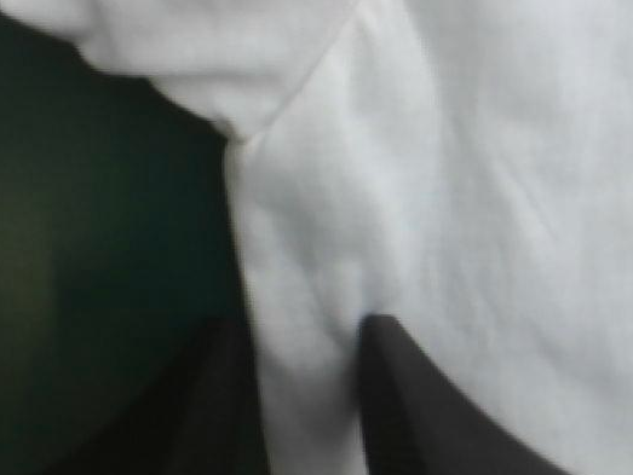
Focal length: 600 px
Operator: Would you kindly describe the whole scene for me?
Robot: A pale, lightly wrinkled piece of cloth, which looks like a garment with a seam, fills most of the view against a dark, blurry background. Dark, out-of-focus shapes at the bottom edge appear to be the gripper's fingers, one of them in front of the cloth.
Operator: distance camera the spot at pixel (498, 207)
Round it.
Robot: About 4 inches.
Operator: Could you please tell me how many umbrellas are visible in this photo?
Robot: There are no umbrellas visible in this photo.
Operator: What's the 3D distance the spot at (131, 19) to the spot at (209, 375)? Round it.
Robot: About 2 inches.
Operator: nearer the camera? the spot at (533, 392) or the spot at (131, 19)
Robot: The spot at (131, 19).
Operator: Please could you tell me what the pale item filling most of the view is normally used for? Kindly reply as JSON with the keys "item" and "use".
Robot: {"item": "pale cloth item that looks like a garment", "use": "being worn as clothing"}
